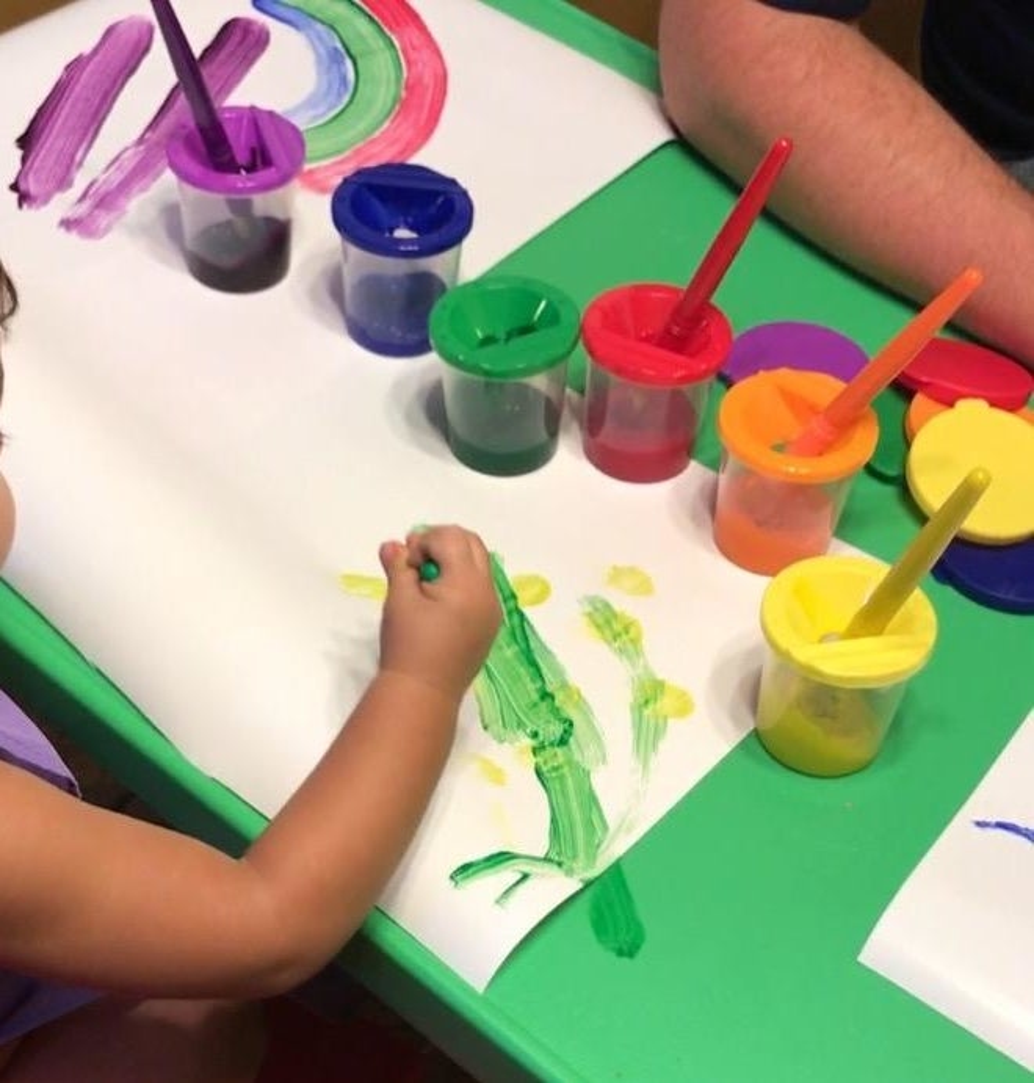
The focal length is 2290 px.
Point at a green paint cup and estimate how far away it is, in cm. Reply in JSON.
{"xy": [503, 370], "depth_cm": 107.6}
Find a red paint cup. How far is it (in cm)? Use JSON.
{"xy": [644, 383], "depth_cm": 108.2}
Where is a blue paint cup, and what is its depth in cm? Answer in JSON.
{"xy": [398, 251], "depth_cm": 113.4}
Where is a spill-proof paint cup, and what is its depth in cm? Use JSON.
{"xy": [831, 670], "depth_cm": 95.9}
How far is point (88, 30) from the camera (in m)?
1.327
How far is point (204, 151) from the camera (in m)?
1.186
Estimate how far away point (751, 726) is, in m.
1.017
